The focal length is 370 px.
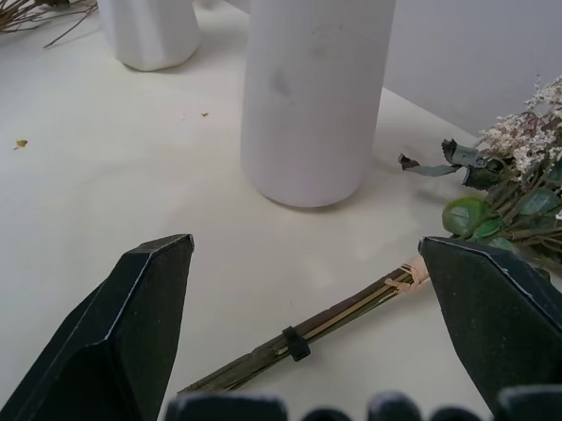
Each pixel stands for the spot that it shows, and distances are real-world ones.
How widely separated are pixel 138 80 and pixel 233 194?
0.532 ft

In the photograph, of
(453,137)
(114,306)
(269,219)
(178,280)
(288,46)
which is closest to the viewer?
(114,306)

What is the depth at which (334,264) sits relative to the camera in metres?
0.222

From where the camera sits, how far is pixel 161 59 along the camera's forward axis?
31.4 cm

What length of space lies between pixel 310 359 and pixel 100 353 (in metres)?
0.142

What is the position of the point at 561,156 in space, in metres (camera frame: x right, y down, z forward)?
(0.141, -0.027, 0.187)

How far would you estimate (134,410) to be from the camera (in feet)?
0.208

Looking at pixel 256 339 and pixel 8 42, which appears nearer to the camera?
pixel 256 339

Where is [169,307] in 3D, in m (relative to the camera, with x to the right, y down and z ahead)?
(-0.025, 0.022, 0.082)

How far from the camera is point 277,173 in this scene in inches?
8.64

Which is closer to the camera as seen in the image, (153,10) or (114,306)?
(114,306)

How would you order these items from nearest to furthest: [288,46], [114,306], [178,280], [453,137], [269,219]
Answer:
[114,306]
[178,280]
[288,46]
[269,219]
[453,137]

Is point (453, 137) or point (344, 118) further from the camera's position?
point (453, 137)

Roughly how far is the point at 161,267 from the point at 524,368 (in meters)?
0.071

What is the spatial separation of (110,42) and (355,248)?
10.03 inches

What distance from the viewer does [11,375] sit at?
166mm

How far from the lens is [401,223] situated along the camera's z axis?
247mm

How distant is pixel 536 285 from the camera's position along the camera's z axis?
0.068 m

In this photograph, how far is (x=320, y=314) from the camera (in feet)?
0.603

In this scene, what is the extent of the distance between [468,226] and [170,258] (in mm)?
174

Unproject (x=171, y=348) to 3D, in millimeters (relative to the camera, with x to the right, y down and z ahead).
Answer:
(-24, 31, 82)

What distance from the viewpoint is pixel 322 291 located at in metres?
0.209

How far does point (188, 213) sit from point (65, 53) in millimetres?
239
